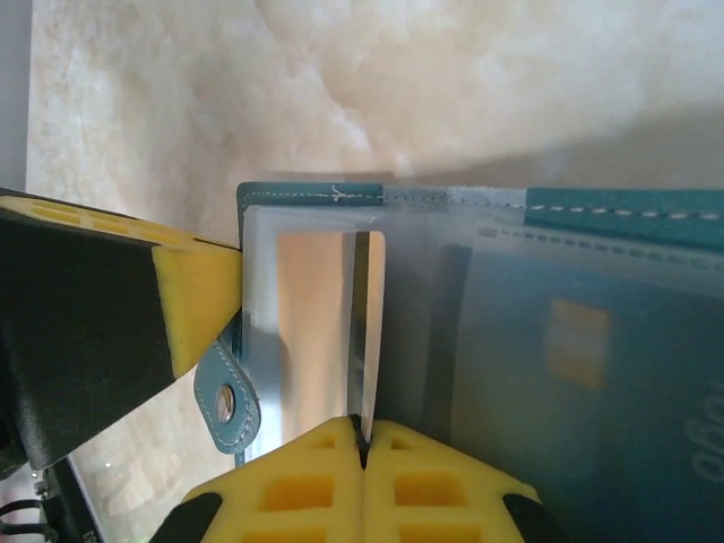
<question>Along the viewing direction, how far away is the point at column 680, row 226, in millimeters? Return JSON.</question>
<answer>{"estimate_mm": 65}</answer>
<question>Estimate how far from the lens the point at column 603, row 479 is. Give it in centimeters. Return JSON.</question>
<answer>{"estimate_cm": 7.4}</answer>
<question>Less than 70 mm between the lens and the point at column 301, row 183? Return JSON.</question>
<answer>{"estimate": false}</answer>
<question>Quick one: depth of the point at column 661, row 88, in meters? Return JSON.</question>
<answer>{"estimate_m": 0.067}</answer>
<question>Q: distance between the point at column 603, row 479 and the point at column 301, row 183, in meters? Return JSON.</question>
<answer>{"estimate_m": 0.096}</answer>
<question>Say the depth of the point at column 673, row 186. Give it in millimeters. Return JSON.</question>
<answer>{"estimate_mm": 68}</answer>
